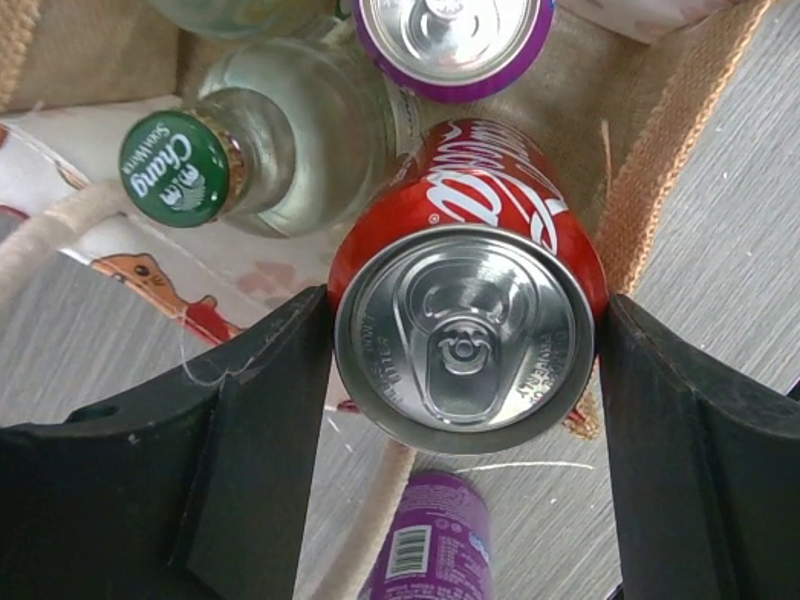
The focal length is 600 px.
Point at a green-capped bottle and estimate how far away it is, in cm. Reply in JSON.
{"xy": [294, 132], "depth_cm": 16.4}
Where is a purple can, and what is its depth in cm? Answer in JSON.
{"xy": [433, 557], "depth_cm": 27.5}
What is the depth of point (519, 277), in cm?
12.2
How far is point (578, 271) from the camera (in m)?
0.124
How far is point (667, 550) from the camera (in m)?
0.090
